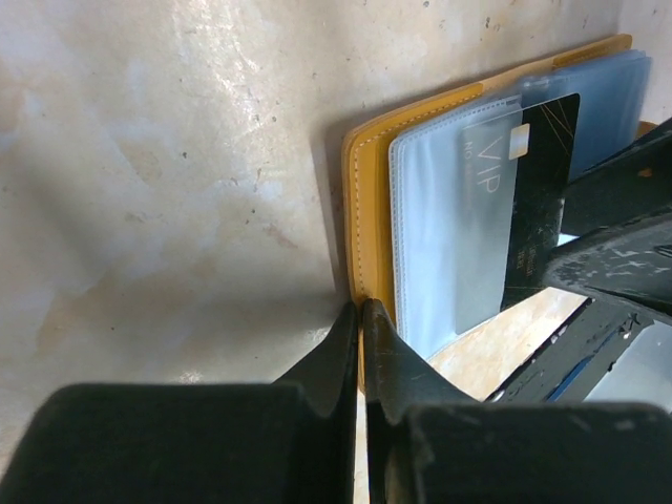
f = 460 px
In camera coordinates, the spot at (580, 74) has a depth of 0.154 m.
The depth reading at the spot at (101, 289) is 0.101 m.
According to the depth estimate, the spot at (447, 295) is 0.162 m from the camera.
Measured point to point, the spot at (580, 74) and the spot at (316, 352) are 0.136 m apart.
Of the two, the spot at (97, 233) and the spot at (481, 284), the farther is the spot at (481, 284).
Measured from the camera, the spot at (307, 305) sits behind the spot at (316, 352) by 0.041 m.
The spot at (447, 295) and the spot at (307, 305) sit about 0.054 m from each other.
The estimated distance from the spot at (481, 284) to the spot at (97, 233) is 0.130 m.
